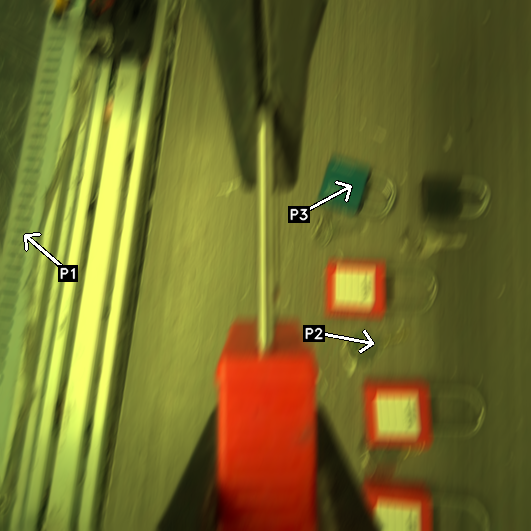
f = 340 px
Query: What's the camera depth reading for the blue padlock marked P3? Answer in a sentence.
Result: The blue padlock marked P3 sits 11.3 in from the camera.
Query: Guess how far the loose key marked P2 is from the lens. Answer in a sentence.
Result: Along the camera's viewing axis, the loose key marked P2 is 11.0 in out.
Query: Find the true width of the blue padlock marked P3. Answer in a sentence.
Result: The blue padlock marked P3 has a width of 1.4 in.
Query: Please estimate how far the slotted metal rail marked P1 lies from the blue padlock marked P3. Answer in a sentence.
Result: The distance separating the slotted metal rail marked P1 and the blue padlock marked P3 is roughly 12.0 in.
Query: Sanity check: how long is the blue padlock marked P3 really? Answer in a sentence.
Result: The true length of the blue padlock marked P3, not its pixel size, is 2.5 in.
